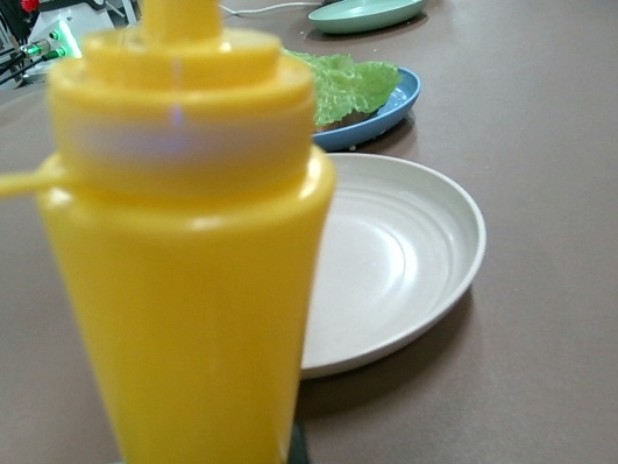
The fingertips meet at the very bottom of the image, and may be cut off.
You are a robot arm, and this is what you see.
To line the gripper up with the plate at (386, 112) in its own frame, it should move 0.112 m right and 0.170 m up.
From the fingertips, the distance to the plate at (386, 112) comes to 0.293 m.
